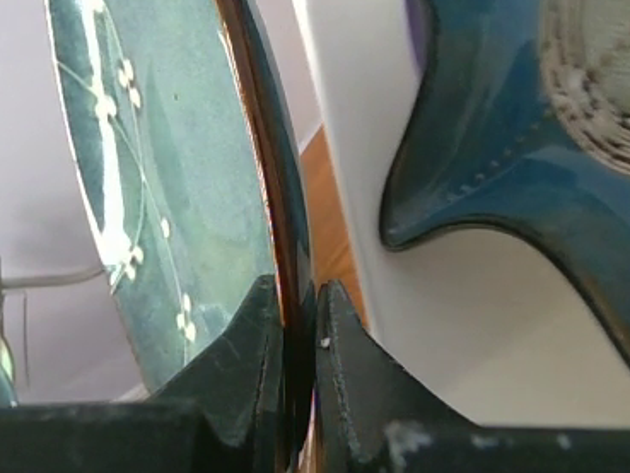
> How far does the point at (434,84) lie from the point of view of this shot?
approximately 22.2 centimeters
> How far does the point at (461,23) lie from the point of view of this shot?
approximately 22.2 centimeters
> How far does the point at (391,219) lie from the point of view of this shot?
approximately 23.4 centimeters
> How far does the point at (40,274) lie from the point of view of this shot?
approximately 97.7 centimeters
> How far does the point at (617,14) lie from the point of view of this shot?
approximately 18.8 centimeters
> How far does the point at (226,357) lie from the point of view of this shot?
approximately 9.7 centimeters
> From where this photo was taken, how far away is the point at (21,0)?
approximately 49.4 centimeters
> Measure how far the point at (461,23) and the point at (21,0) are from each other.
approximately 39.8 centimeters
